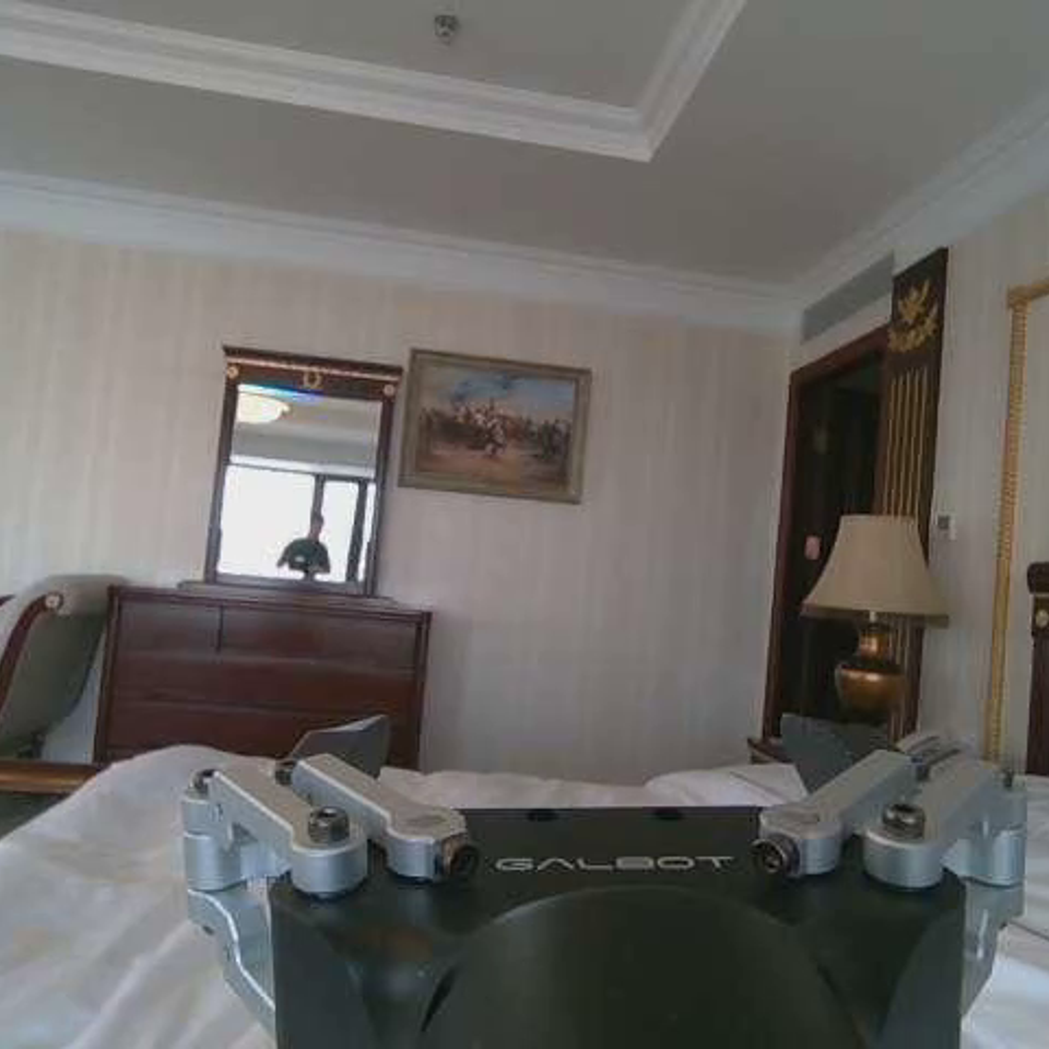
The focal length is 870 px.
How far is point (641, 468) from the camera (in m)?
3.732
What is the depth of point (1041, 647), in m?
2.082
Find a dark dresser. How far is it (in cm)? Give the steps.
Location: (265, 680)
Edge pixels: (102, 673), (425, 676)
Apparent size = √((425 - 102)² + (676 - 673)²) = 323 px
True size ≈ 110.3 cm
Distance from the camera = focal length · true size / apparent size = 870 · 110.3 / 323 = 297.1 cm
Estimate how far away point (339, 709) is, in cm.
305.7
